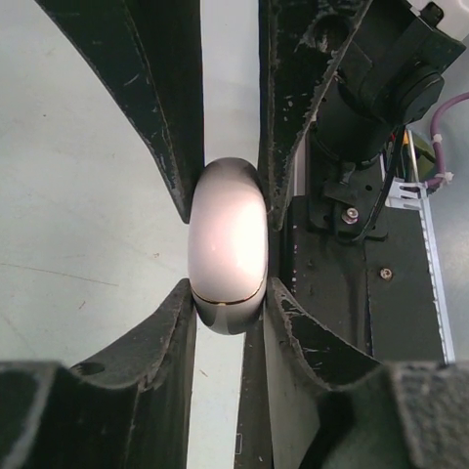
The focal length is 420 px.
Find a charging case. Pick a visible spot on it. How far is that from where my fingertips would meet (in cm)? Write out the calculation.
Where the fingertips would meet: at (232, 285), depth ≈ 14.9 cm
Charging case: at (228, 244), depth ≈ 11.5 cm
Forward = object depth - fingertip depth = 11.5 - 14.9 = -3.4 cm
Right of the fingertips ≈ -0.1 cm
Down from the fingertips ≈ -1.5 cm
Distance = √(forward² + right² + down²) = √((-3.4)² + (-0.1)² + (-1.5)²) = 3.7 cm
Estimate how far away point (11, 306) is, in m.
0.28
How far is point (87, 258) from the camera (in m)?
0.30
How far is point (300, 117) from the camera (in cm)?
10.0
